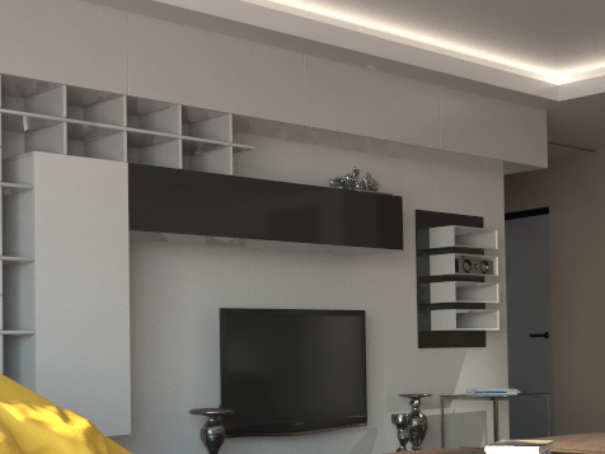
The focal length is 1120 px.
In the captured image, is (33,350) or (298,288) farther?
(298,288)

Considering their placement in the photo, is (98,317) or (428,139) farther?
(428,139)

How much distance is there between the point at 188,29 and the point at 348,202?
135 centimetres

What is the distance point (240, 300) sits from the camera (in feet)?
20.5

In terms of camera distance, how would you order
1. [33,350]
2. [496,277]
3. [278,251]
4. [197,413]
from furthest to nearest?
1. [496,277]
2. [278,251]
3. [197,413]
4. [33,350]

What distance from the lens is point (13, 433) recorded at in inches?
126

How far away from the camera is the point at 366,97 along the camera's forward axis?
652 centimetres

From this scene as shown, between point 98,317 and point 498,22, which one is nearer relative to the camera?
point 98,317

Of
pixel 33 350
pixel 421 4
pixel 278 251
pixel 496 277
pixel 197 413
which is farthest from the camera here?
pixel 496 277

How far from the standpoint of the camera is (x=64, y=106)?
516cm

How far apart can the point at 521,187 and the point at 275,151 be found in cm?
413

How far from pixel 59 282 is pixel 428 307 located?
2963 millimetres

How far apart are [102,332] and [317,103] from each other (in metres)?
1.87

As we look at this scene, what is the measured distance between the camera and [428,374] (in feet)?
23.8

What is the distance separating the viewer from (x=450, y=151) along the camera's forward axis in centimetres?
702

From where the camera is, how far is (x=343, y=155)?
22.6 ft

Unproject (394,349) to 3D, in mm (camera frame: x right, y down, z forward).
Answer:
(586, 775, 7046)

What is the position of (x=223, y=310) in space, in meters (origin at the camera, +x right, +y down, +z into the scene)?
(-0.42, 0.45, 5.97)

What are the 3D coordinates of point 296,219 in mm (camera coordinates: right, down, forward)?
(-28, -38, 6059)

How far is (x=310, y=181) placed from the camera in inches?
263

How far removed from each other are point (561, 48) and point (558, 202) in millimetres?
2974

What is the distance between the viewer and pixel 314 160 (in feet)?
22.0

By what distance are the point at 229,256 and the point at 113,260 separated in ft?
3.52
